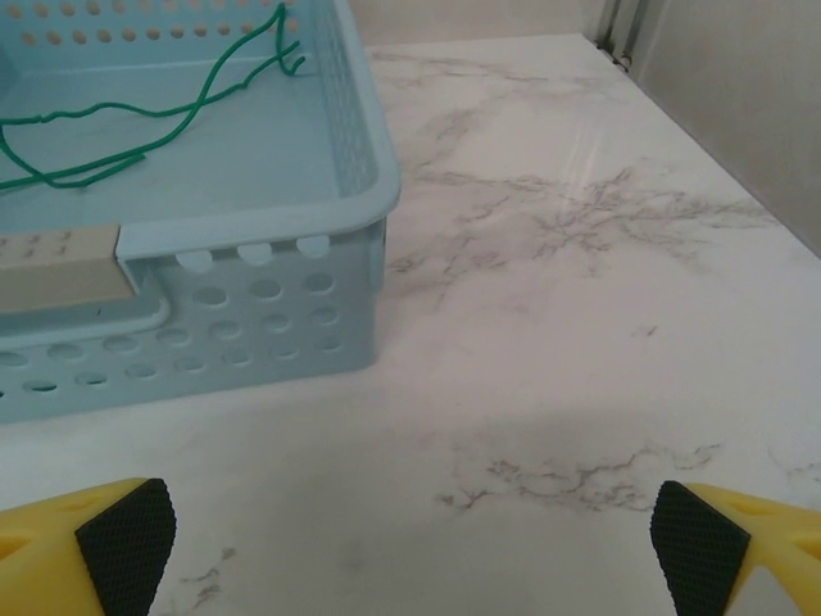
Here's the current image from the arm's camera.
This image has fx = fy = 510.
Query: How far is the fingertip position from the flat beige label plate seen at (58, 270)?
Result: Roughly 0.088 m
